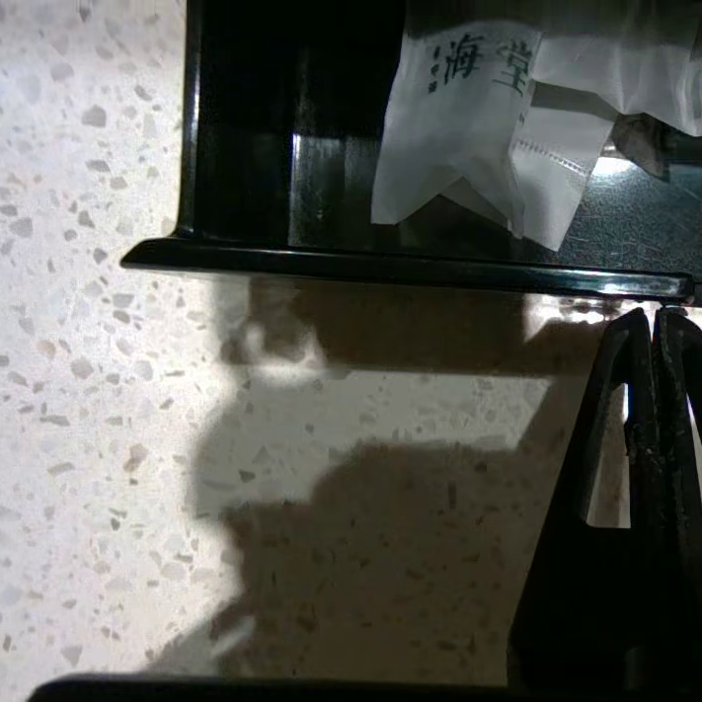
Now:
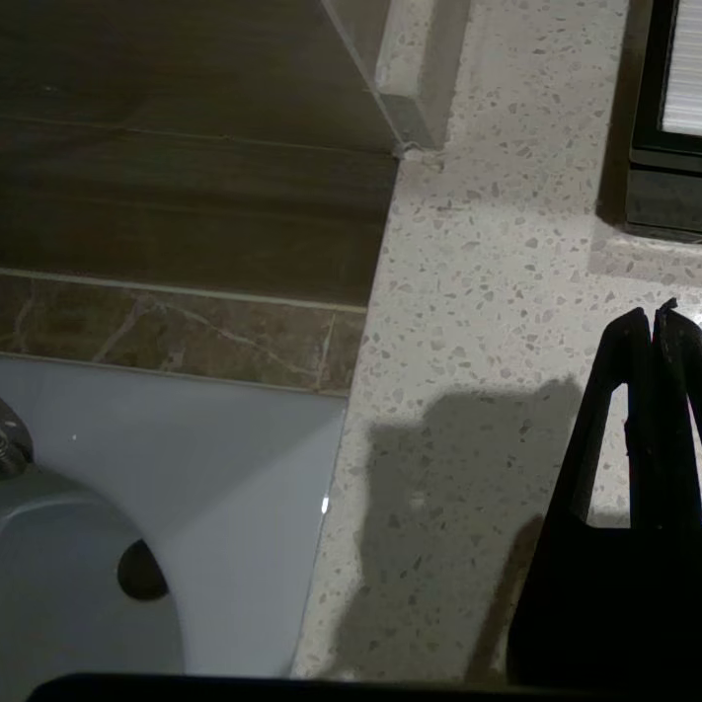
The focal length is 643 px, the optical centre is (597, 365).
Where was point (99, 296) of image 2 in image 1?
out of view
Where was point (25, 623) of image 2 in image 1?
out of view
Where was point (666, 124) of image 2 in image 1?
out of view
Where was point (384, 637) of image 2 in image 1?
out of view
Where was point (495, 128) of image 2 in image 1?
out of view
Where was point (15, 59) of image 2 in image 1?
out of view
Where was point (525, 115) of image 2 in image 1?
out of view
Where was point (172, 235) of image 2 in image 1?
out of view
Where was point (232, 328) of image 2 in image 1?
out of view
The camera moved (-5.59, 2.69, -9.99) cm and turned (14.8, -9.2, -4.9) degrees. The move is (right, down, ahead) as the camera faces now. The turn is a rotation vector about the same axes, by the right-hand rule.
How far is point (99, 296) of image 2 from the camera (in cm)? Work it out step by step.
Same point in image 1: out of view, so can't triangulate
Estimated depth ≈ 52.4 cm
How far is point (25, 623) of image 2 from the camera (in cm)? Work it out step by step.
Same point in image 1: out of view, so can't triangulate
Estimated depth ≈ 80.9 cm
